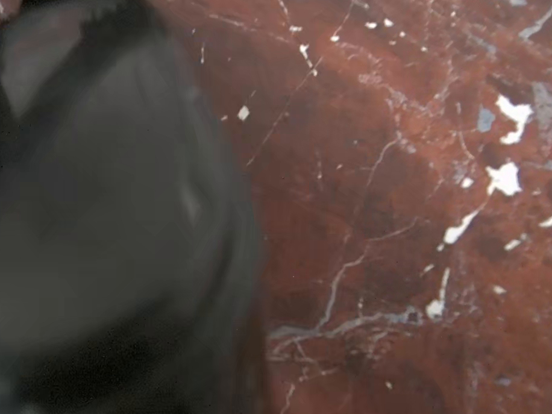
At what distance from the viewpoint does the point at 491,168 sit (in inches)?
5.84

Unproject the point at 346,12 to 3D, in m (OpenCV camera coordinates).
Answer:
(0.024, -0.069, 0.168)

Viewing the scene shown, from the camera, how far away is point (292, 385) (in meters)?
0.115

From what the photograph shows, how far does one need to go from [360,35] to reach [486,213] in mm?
72

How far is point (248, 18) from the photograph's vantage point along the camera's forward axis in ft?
0.531

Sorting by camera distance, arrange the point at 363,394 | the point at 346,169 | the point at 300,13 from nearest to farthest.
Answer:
the point at 363,394, the point at 346,169, the point at 300,13

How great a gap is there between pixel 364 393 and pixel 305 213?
0.050 meters

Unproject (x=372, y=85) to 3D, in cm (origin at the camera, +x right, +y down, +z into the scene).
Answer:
(3.1, -3.9, 15.6)

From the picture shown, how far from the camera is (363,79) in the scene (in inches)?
6.16

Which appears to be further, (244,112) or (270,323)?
(244,112)

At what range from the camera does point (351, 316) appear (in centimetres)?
12.4

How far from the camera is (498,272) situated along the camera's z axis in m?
0.135

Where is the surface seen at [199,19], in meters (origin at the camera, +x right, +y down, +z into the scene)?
(-0.031, -0.069, 0.159)

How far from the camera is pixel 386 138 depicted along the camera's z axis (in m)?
0.148

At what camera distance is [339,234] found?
0.437 ft

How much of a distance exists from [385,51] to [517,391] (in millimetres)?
107

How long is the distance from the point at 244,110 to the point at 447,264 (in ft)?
0.254

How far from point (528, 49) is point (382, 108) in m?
0.056

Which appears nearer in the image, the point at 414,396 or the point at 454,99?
the point at 414,396

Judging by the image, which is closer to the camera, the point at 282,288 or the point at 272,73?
the point at 282,288

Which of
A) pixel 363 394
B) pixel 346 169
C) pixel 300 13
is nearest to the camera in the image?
pixel 363 394

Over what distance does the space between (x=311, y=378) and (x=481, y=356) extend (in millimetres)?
46

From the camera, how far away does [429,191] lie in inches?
5.61
